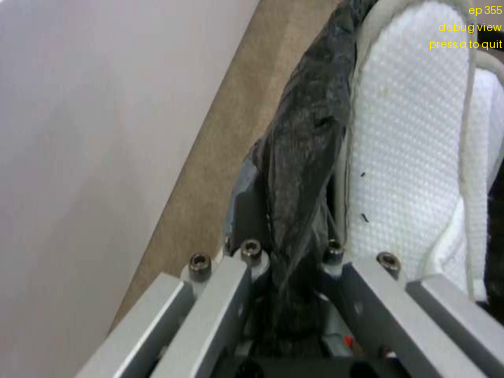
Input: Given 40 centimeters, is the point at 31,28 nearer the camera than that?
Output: Yes
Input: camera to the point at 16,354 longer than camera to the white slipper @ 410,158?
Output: Yes
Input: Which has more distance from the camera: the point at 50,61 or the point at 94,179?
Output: point at 94,179
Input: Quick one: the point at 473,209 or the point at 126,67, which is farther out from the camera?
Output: point at 126,67
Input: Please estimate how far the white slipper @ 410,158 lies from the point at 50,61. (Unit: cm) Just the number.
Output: 28.7
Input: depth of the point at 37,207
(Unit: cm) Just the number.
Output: 26.1
